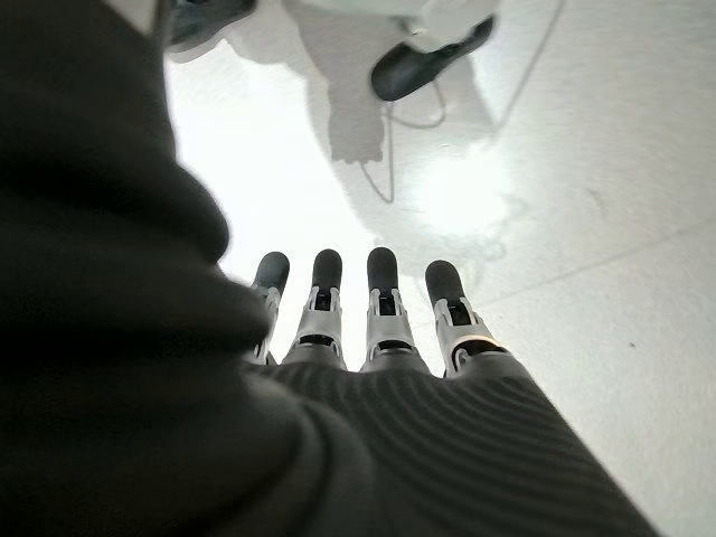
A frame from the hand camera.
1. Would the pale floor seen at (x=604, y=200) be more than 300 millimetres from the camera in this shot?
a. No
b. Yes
b
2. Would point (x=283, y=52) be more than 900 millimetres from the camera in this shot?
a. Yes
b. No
b
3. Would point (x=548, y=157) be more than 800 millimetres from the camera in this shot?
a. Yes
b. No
b
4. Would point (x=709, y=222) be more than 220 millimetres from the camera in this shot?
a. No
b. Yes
b
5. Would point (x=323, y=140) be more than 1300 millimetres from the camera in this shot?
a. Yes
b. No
b
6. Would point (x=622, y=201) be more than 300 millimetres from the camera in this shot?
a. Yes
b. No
a
